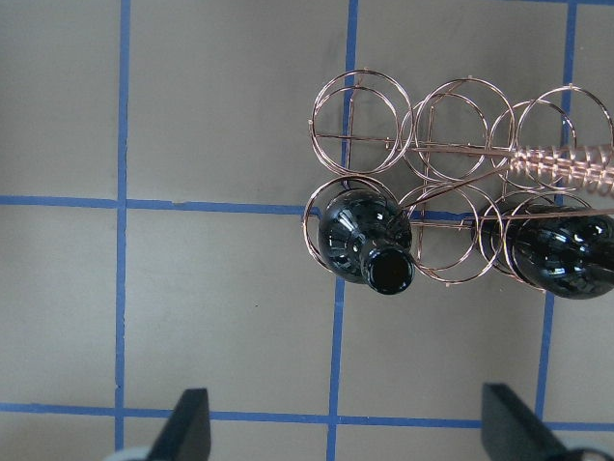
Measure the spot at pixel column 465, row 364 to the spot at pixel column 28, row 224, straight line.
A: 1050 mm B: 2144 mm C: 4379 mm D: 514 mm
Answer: D
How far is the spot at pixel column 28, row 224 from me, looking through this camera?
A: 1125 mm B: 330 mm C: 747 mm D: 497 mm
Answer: D
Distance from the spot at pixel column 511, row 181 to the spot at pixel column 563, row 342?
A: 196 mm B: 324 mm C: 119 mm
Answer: A
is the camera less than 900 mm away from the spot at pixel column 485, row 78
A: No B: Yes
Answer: B
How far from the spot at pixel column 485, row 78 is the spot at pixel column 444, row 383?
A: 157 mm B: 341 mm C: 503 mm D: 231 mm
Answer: B
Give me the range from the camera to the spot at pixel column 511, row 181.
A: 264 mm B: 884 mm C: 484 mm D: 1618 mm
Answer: C
